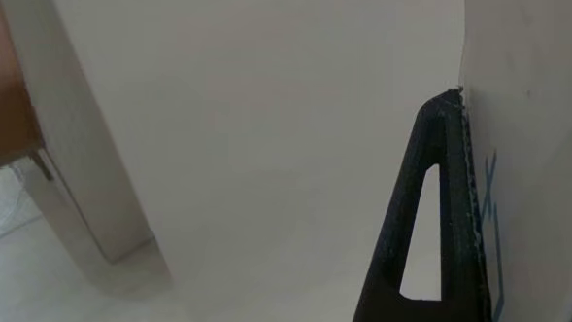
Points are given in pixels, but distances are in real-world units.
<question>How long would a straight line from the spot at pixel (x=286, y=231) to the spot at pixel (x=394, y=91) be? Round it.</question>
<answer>20 cm</answer>
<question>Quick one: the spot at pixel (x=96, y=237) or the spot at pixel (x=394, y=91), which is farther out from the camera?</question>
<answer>the spot at pixel (x=96, y=237)</answer>
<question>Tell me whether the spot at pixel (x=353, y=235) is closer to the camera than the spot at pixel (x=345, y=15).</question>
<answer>no</answer>
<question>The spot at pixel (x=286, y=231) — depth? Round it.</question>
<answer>51 cm</answer>
